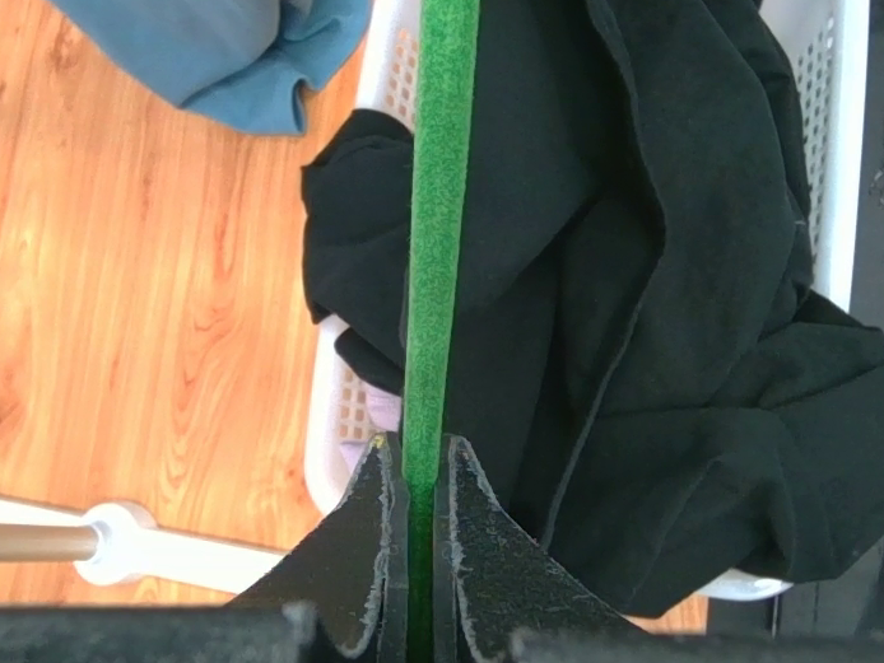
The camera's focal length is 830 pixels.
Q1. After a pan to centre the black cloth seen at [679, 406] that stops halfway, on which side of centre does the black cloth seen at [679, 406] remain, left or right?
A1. Right

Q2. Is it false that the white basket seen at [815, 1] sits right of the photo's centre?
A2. No

